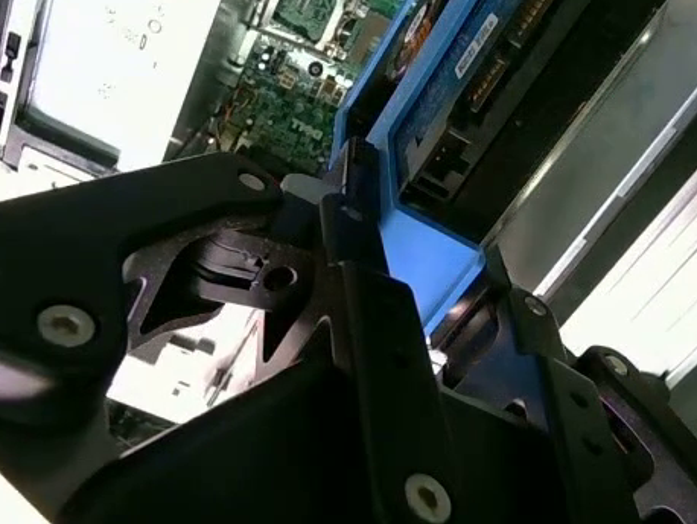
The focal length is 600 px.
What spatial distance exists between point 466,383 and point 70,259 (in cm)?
7.8

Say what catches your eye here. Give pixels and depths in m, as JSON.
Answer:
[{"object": "blue carrier", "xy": [417, 238], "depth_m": 0.136}, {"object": "disk", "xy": [524, 5], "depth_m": 0.119}]

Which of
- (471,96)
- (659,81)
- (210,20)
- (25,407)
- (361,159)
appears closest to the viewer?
(25,407)

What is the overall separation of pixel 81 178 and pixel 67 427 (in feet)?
0.993

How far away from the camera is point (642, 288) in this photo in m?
0.557

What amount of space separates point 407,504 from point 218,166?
68mm

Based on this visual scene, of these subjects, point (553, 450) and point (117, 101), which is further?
point (117, 101)

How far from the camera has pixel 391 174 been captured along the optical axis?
0.146m

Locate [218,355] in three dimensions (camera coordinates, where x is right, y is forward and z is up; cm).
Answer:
(-13.2, 62.0, -9.5)

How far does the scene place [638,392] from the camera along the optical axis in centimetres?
11.4

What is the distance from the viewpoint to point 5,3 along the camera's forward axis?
29.2cm

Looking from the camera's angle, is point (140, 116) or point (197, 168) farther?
point (140, 116)

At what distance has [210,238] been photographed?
10.3 centimetres

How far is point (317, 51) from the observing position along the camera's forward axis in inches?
17.38

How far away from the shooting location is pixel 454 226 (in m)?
0.140

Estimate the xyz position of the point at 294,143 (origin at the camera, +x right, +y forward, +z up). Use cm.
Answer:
(-4.3, 48.3, 9.5)

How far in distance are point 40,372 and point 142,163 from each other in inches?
11.95

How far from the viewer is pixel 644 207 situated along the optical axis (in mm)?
323
